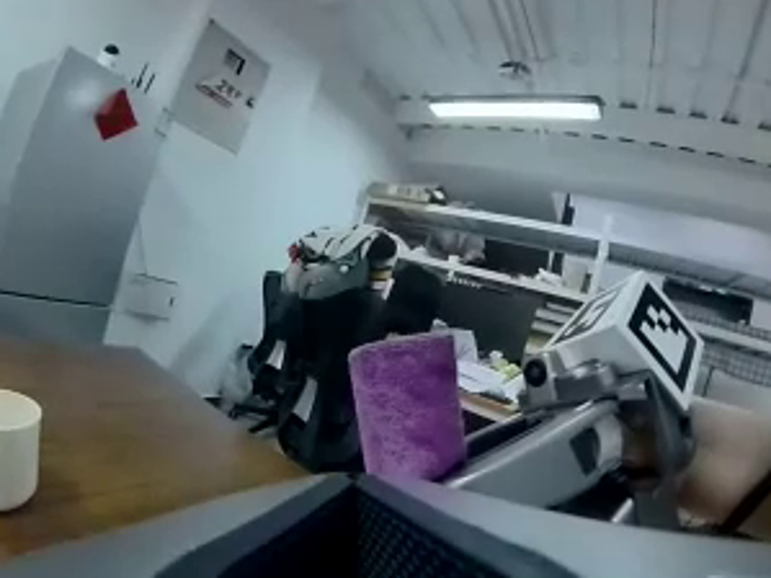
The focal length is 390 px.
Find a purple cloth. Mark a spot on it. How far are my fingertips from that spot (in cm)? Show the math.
Where the fingertips would meet: pixel (372, 461), depth: about 11.0 cm
Purple cloth: pixel (406, 393), depth: about 16.6 cm
Forward = object depth - fingertip depth = 16.6 - 11.0 = 5.6 cm
Right of the fingertips: about 1.9 cm
Down from the fingertips: about -0.4 cm
Distance = sqrt(forward^2 + right^2 + down^2) = sqrt(5.6^2 + 1.9^2 + (-0.4)^2) = 5.9 cm
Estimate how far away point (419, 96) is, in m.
3.492
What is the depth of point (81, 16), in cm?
143.4
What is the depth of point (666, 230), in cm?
293.6
